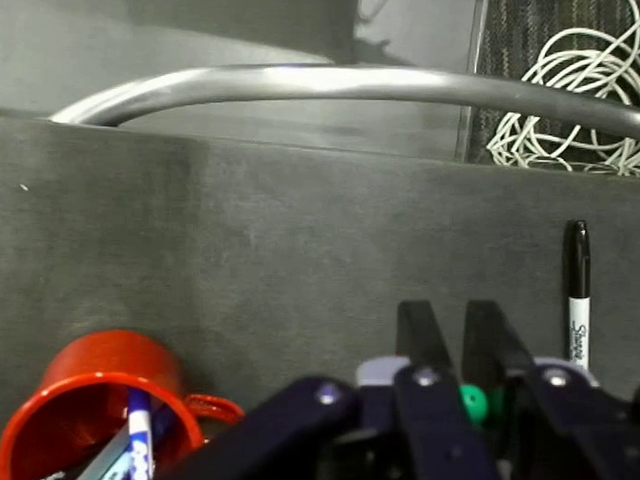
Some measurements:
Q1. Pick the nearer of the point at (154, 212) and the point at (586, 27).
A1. the point at (154, 212)

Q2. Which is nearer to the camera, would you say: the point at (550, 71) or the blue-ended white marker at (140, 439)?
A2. the blue-ended white marker at (140, 439)

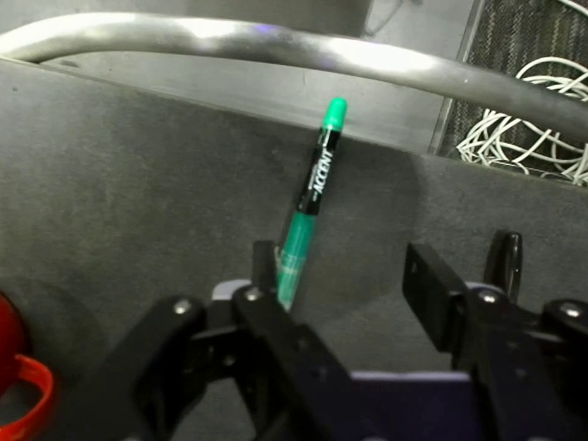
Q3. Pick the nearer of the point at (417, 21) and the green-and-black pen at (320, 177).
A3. the green-and-black pen at (320, 177)

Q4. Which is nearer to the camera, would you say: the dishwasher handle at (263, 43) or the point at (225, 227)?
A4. the point at (225, 227)

